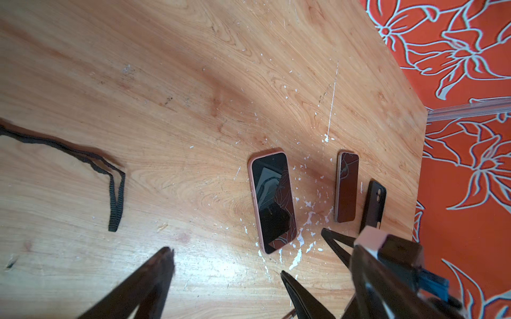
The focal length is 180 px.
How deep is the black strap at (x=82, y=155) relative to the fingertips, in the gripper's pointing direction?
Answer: 9.8 cm
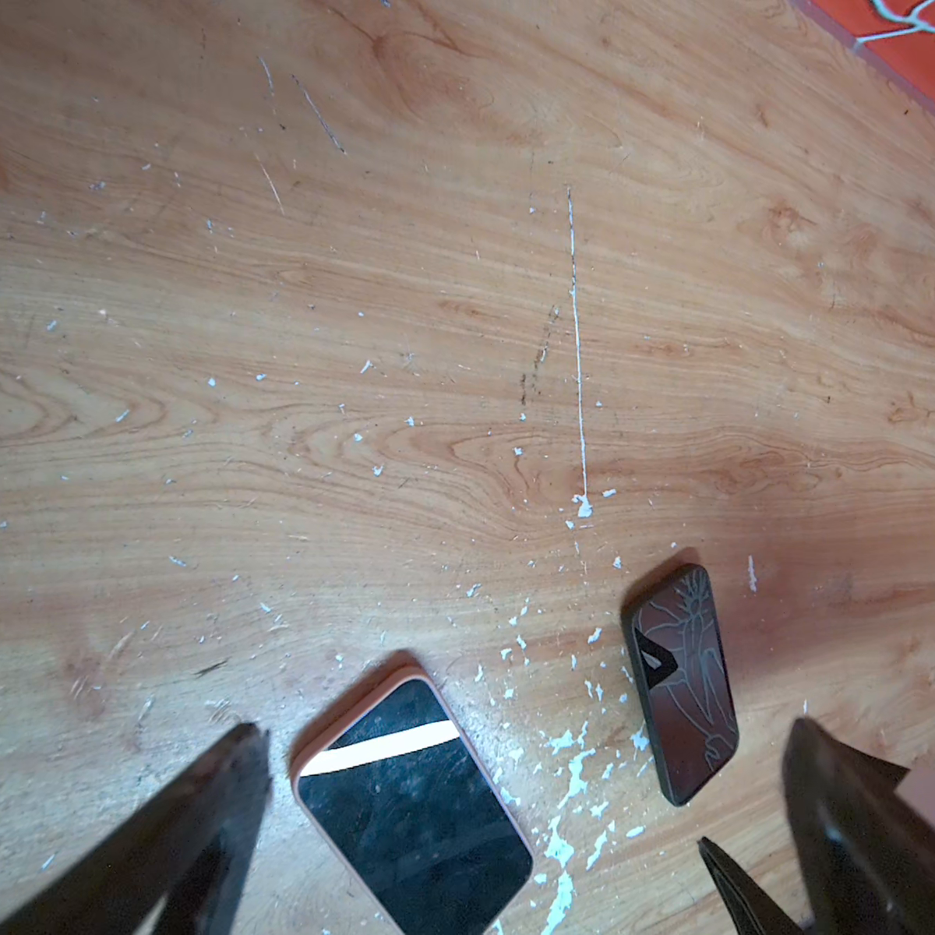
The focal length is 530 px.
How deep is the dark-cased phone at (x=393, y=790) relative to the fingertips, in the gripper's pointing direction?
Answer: 9.8 cm
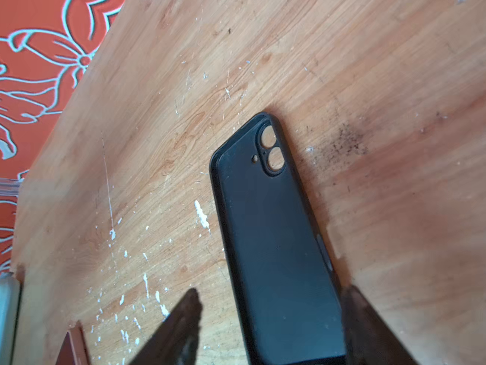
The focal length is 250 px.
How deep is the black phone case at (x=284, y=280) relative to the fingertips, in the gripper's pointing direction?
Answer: 4.5 cm
